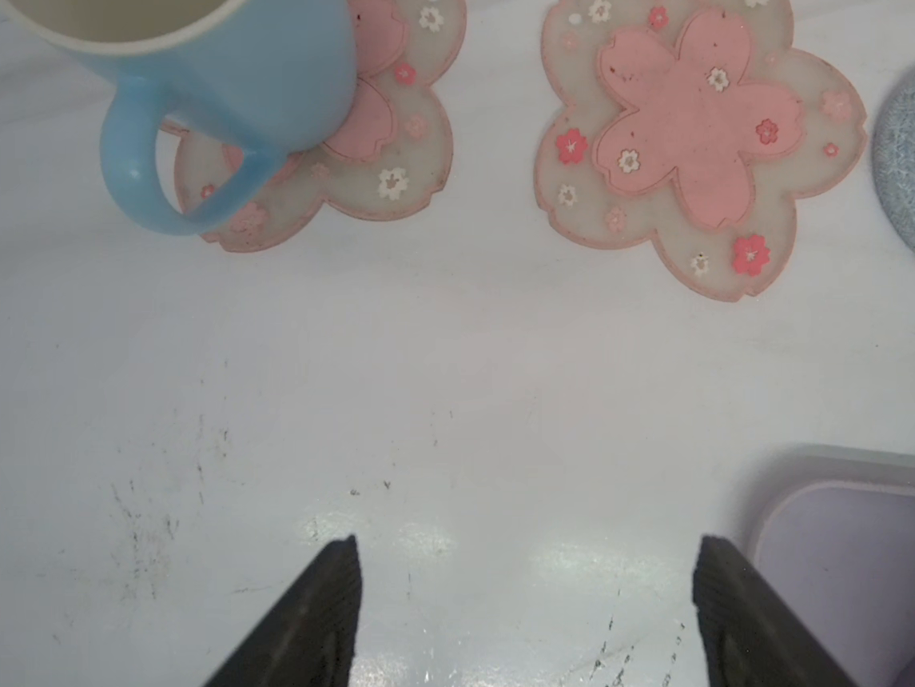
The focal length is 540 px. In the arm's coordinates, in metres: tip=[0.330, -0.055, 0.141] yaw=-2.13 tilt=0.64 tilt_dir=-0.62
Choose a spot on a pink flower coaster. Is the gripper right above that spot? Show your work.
Pink flower coaster: pixel (411, 167)
Spot straight below the gripper: (516, 453)
Offset right in the image ≈ -0.047 m
Offset up in the image ≈ 0.115 m
Image right, in the arm's axes = (cos(yaw), sin(yaw)) = (cos(-2.13), sin(-2.13)) = (-0.531, -0.848)
Image up, in the arm's axes = (-sin(yaw), cos(yaw)) = (0.848, -0.531)
Move = offset right × image right + offset up × image up = -0.047 × (-0.531, -0.848) + 0.115 × (0.848, -0.531) = (0.122, -0.021) m
Goal = tip + move = (0.330, -0.055) + (0.122, -0.021) = (0.452, -0.076) m
Distance to move = √(0.122² + (-0.021)²) = 0.124 m
Lined up (within 0.02 m)? 0.124 ≥ 0.02, so no
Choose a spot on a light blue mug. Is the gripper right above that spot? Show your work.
Light blue mug: pixel (301, 65)
Spot straight below the gripper: (516, 453)
Offset right in the image ≈ -0.072 m
Offset up in the image ≈ 0.124 m
Image right, in the arm's axes = (cos(yaw), sin(yaw)) = (cos(-2.13), sin(-2.13)) = (-0.531, -0.848)
Image up, in the arm's axes = (-sin(yaw), cos(yaw)) = (0.848, -0.531)
Move = offset right × image right + offset up × image up = -0.072 × (-0.531, -0.848) + 0.124 × (0.848, -0.531) = (0.143, -0.005) m
Goal = tip + move = (0.330, -0.055) + (0.143, -0.005) = (0.473, -0.060) m
Distance to move = √(0.143² + (-0.005)²) = 0.143 m
Lined up (within 0.02 m)? 0.143 ≥ 0.02, so no
